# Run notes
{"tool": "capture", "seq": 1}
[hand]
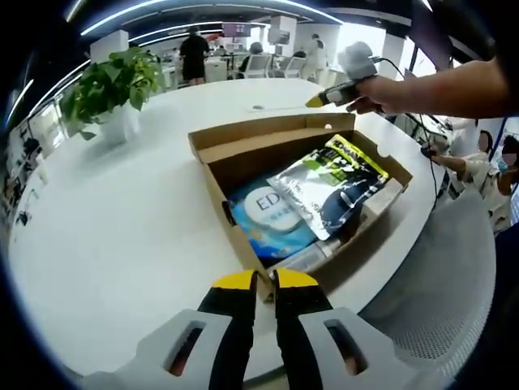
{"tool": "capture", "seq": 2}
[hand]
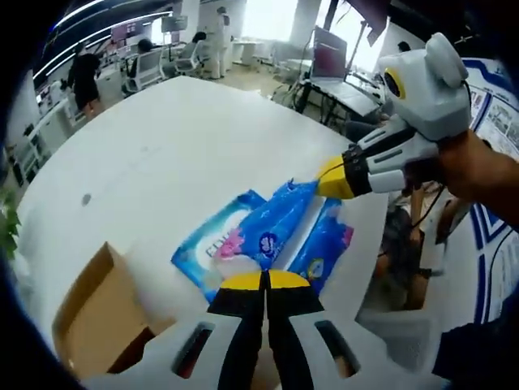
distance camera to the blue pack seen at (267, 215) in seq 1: 21.3 centimeters
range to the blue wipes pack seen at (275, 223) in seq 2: 13.1 centimeters
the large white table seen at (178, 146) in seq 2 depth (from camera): 38.2 centimeters
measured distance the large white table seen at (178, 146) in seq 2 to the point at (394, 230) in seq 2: 88.1 centimeters
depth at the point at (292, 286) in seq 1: 7.9 centimeters
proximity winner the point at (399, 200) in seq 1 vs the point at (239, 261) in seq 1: the point at (239, 261) in seq 1
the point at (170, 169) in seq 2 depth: 33.6 centimeters
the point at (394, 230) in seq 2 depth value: 60.3 centimeters
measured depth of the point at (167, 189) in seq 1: 27.3 centimeters
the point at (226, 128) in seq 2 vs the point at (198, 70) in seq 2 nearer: the point at (226, 128) in seq 2
